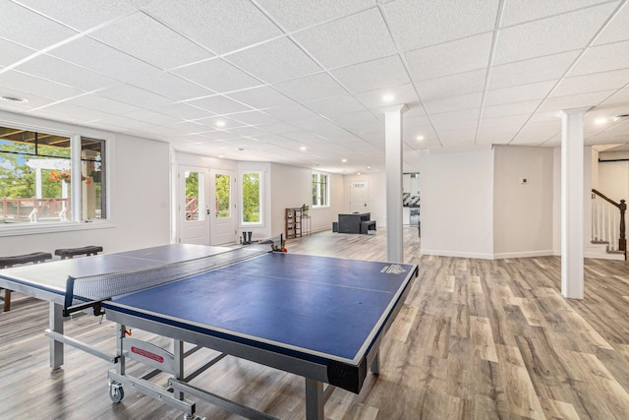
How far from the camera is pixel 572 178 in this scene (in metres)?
3.87

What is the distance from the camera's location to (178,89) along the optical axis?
3.23m

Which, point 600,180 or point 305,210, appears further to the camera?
point 305,210

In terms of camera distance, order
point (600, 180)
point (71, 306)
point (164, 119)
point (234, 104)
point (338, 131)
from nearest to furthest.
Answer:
point (71, 306), point (234, 104), point (164, 119), point (338, 131), point (600, 180)

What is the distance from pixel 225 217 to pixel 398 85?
682 centimetres

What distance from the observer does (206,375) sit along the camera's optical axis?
2244mm

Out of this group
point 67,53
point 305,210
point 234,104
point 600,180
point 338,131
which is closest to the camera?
point 67,53

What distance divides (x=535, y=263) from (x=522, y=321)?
363 cm

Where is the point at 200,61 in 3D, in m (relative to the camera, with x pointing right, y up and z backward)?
(-0.99, 1.30, -2.60)

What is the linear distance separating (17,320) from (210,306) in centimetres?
339

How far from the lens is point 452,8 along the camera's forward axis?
187 centimetres

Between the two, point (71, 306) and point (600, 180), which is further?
point (600, 180)

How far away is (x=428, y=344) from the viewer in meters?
2.71

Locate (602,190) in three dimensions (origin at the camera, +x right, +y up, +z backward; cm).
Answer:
(734, 50, -754)

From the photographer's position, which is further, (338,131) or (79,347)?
(338,131)

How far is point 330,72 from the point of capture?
281cm

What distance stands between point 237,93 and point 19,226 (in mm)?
3764

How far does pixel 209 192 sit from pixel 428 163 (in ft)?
19.1

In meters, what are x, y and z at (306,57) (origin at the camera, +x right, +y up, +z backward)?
(-0.07, 1.29, -2.52)

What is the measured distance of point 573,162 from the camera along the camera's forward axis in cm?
386

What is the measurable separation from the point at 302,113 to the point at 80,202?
4032mm

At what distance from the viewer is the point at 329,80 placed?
9.81 ft

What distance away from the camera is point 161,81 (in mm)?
3018
